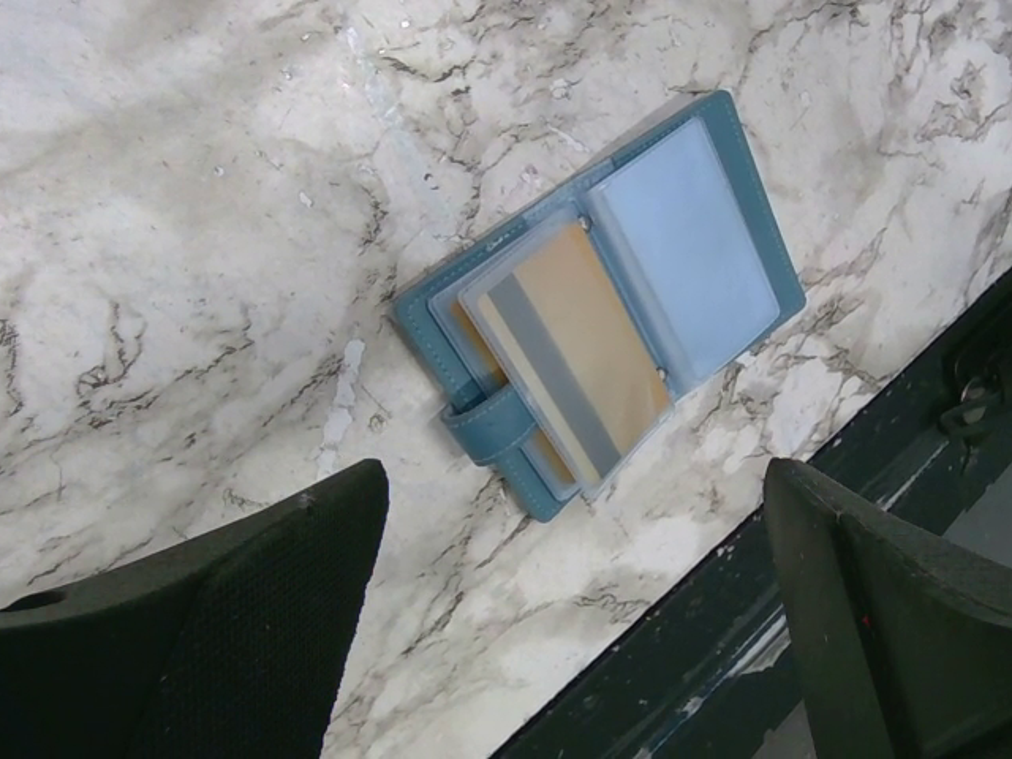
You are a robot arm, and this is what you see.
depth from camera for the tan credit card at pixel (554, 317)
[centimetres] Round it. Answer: Roughly 24 centimetres.
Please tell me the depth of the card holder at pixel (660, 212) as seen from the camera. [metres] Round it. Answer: Roughly 0.26 metres.
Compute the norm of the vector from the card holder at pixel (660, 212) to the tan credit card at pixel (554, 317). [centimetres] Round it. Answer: Roughly 6 centimetres.
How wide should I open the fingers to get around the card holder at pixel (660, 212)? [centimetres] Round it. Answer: Roughly 10 centimetres.
